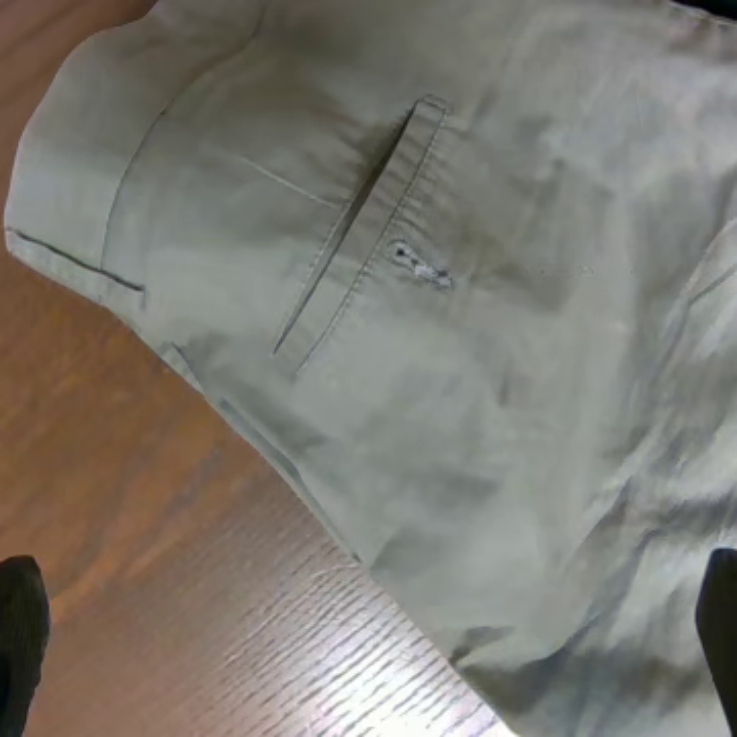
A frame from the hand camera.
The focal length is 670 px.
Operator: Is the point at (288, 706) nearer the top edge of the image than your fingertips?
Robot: No.
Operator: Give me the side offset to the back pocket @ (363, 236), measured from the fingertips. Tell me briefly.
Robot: For the back pocket @ (363, 236): 0.2 centimetres to the left.
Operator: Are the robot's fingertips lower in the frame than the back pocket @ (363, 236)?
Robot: Yes.
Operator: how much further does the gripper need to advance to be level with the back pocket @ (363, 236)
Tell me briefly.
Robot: Roughly 14.0 centimetres ahead of the tips.
